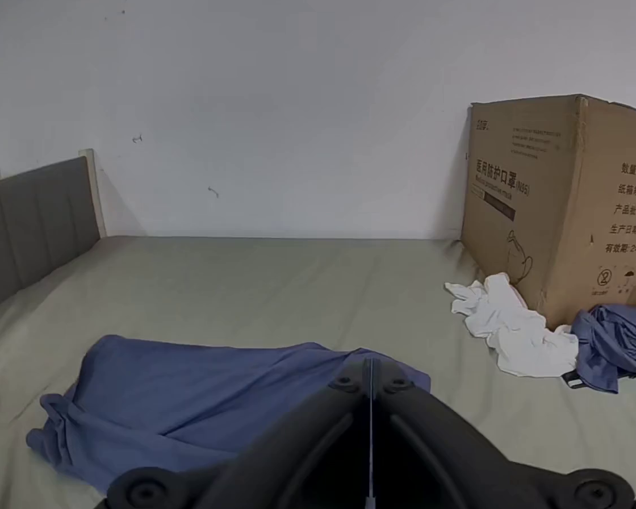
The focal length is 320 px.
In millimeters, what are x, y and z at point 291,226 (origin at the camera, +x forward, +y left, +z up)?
(1191, 101, 100)

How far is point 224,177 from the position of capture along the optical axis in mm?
1151

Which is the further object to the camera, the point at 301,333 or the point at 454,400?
the point at 301,333

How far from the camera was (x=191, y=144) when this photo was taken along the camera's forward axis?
3.665 ft

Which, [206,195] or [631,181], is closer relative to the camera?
[631,181]

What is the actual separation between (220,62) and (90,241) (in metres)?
0.900

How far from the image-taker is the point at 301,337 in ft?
2.097

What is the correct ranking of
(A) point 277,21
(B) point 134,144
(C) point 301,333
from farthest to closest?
1. (B) point 134,144
2. (A) point 277,21
3. (C) point 301,333

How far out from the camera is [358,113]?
100.7 cm

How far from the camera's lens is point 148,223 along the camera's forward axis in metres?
1.265

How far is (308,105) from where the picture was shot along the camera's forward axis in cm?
101.7

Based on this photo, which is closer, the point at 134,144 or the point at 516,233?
the point at 516,233

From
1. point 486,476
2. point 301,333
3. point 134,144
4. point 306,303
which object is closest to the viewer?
point 486,476

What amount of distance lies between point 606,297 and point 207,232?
1303 millimetres

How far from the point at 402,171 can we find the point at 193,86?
82.7 centimetres

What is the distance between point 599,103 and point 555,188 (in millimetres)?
187

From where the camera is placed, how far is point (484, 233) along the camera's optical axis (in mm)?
878

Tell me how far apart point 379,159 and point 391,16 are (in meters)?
0.502

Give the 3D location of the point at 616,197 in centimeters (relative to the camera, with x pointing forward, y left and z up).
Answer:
(42.2, -55.9, 10.0)

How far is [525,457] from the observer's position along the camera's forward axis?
32.5 centimetres

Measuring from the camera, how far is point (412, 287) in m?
0.802

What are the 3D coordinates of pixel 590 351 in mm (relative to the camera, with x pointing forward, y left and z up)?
(436, -495, -196)

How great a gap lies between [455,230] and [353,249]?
0.405 meters
